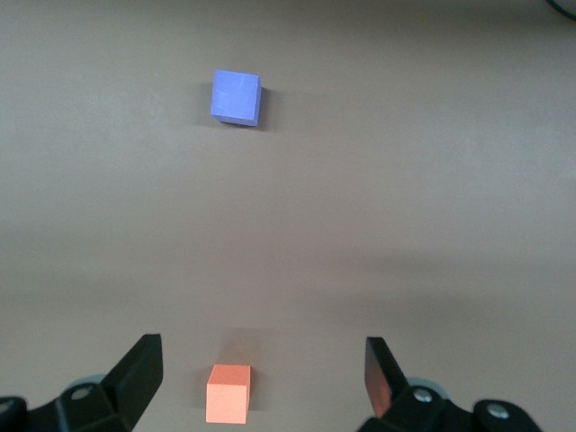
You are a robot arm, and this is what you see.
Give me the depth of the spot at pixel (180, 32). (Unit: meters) 0.515
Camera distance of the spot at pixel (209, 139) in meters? 0.534
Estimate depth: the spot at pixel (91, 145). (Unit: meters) 0.532
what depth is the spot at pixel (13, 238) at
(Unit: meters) 0.546
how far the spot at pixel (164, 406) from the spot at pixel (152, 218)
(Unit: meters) 0.323
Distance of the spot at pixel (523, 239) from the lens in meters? 0.563
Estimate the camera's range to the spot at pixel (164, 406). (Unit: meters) 0.587
